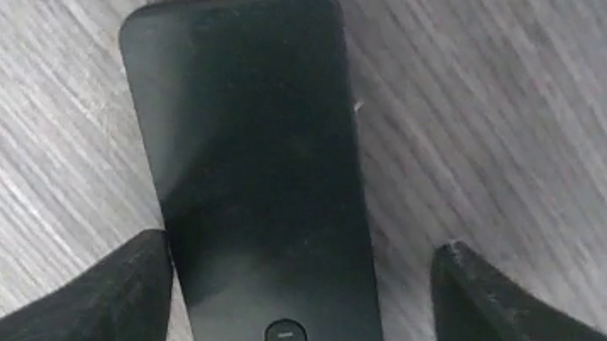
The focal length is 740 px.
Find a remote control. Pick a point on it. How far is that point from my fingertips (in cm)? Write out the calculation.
Where the fingertips would meet: at (299, 248), depth ≈ 14.9 cm
Remote control: at (233, 56), depth ≈ 12.3 cm
Forward = object depth - fingertip depth = 12.3 - 14.9 = -2.6 cm
Right of the fingertips ≈ -1.1 cm
Down from the fingertips ≈ -3.5 cm
Total distance = sqrt(forward^2 + right^2 + down^2) = sqrt((-2.6)^2 + (-1.1)^2 + (-3.5)^2) = 4.5 cm
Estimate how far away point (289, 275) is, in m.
0.140
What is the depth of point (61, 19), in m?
0.136
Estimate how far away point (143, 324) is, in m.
0.123
